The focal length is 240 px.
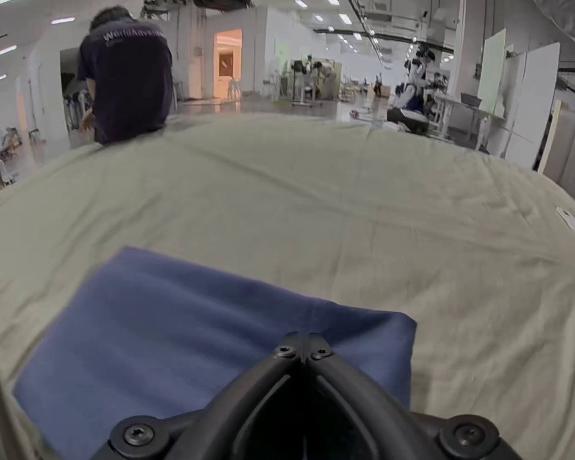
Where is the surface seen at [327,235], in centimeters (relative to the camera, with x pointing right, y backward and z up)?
(4.2, -25.0, -0.5)

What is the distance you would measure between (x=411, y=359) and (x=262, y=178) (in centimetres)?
31.3

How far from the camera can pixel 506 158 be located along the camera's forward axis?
7.518 feet

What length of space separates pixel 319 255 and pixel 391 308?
0.273ft

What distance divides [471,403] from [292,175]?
362 millimetres

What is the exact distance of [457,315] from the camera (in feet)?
0.52

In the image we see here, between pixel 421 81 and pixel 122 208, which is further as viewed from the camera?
pixel 421 81

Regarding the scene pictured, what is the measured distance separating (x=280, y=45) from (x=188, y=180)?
7.37 metres

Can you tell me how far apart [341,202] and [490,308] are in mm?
216

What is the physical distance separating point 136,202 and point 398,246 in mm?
356

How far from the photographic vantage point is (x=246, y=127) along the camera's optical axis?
71.0cm

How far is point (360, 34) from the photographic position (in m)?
4.94

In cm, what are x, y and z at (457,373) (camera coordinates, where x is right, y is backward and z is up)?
(11.7, -12.0, -10.1)

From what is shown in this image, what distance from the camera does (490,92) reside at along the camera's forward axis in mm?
2418

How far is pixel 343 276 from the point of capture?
0.20m

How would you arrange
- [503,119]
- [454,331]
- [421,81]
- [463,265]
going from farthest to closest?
[421,81] → [503,119] → [463,265] → [454,331]

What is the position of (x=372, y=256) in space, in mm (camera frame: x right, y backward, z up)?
(82, -221, -26)

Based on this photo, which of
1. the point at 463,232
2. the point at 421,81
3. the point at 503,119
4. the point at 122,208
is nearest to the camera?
the point at 463,232

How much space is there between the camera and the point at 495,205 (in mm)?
321

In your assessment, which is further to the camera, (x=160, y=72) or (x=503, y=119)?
(x=503, y=119)

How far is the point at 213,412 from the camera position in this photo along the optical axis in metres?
0.05

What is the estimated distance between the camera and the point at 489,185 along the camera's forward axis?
15.35 inches

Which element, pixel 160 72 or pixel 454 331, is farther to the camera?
pixel 160 72
